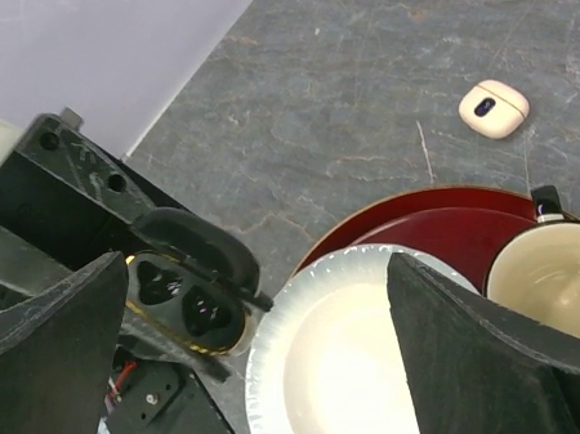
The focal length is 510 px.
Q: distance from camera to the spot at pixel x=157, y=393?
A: It's about 0.512 m away.
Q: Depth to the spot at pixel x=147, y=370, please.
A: Roughly 0.529 m from the viewpoint.
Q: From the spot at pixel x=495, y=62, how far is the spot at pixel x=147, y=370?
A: Approximately 0.461 m.
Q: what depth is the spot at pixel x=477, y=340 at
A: About 0.090 m.
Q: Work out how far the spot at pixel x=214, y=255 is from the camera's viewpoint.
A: Its depth is about 0.182 m.
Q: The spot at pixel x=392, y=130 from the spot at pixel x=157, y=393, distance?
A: Best guess: 0.354 m.
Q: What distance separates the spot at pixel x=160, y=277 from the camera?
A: Its depth is about 0.184 m.
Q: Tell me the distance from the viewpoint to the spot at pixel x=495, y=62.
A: Approximately 0.470 m.
